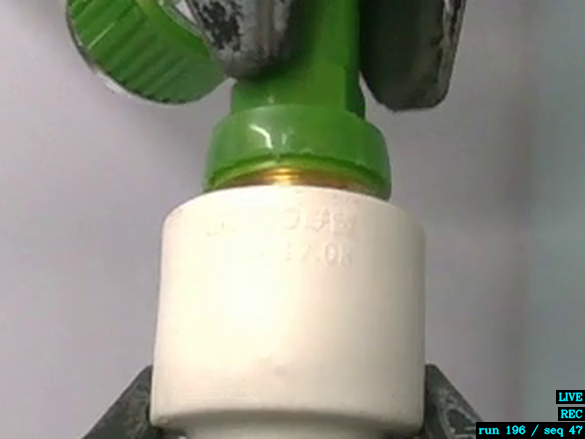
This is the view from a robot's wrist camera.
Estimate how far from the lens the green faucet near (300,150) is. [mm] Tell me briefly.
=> It's about 118 mm away.
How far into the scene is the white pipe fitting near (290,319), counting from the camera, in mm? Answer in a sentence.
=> The camera is 104 mm from the white pipe fitting near (290,319).
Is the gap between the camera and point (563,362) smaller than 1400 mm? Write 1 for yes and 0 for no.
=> 1
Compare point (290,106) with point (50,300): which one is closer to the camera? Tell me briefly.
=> Closer: point (290,106)
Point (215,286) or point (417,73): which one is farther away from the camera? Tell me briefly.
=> Point (417,73), by depth.
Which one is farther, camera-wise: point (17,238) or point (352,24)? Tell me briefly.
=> That's point (17,238).
